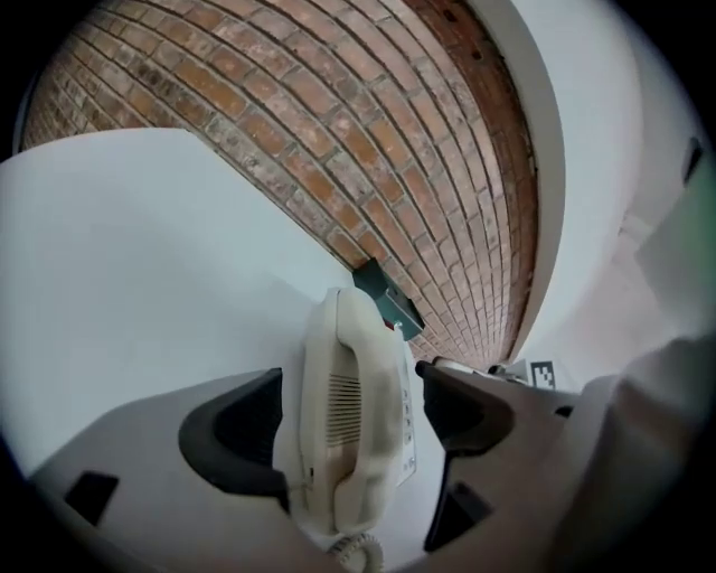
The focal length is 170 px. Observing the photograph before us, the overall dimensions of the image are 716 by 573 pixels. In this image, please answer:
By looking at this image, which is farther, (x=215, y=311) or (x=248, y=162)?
(x=248, y=162)

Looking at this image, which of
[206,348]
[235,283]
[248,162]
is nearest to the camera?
[206,348]

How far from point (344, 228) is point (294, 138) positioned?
0.746 feet

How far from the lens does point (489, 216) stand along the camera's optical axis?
443mm

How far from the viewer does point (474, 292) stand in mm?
679

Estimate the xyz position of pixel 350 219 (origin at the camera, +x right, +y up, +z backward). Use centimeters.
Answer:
(-1.8, 16.0, -39.2)

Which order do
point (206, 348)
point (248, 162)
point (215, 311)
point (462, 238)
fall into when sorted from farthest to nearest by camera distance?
point (462, 238), point (248, 162), point (215, 311), point (206, 348)

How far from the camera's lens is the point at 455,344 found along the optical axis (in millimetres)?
1003

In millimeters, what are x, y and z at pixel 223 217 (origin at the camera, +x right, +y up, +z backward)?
(-201, 102, -203)

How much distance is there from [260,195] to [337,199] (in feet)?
0.555

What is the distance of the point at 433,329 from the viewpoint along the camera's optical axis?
2.637ft

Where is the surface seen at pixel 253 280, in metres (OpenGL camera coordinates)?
(-0.141, 0.008, -0.206)

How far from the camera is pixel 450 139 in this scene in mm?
295

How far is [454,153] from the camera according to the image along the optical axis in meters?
0.319

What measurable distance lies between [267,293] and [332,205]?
0.253 meters

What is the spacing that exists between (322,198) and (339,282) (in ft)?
0.639

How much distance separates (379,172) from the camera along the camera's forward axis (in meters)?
0.333

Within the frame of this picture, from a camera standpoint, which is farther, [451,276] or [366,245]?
[451,276]

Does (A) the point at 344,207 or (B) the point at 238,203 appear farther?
(A) the point at 344,207

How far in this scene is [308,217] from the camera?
1.212 ft

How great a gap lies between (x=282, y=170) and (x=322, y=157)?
0.289 feet

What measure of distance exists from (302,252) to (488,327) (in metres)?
1.234

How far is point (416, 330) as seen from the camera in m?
0.491
